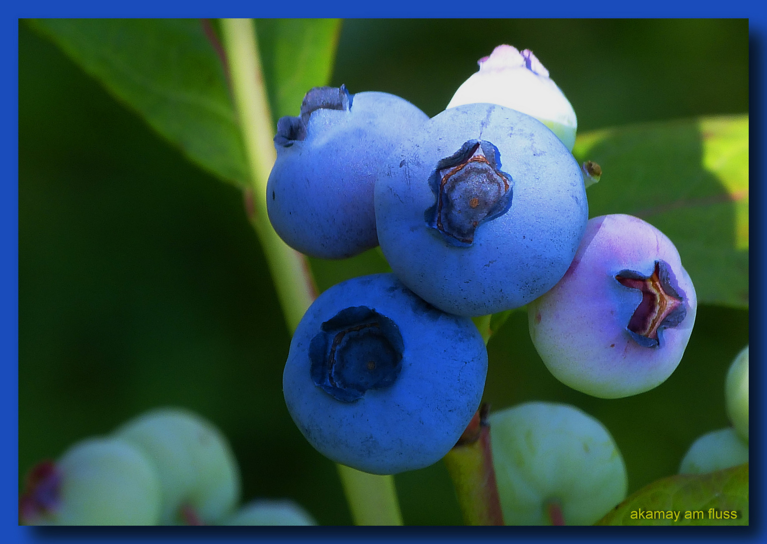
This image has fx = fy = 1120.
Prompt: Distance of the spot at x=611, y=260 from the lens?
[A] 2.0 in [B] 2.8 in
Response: B

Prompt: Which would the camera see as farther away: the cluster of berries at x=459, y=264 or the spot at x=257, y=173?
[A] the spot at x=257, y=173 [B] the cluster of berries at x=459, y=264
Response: A

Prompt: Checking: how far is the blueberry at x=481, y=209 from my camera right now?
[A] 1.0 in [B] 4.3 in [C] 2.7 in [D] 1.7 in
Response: C

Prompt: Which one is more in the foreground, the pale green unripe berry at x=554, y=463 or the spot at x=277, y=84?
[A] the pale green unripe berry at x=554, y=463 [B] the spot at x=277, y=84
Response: A

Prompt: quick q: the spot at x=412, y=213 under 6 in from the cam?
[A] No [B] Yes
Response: B

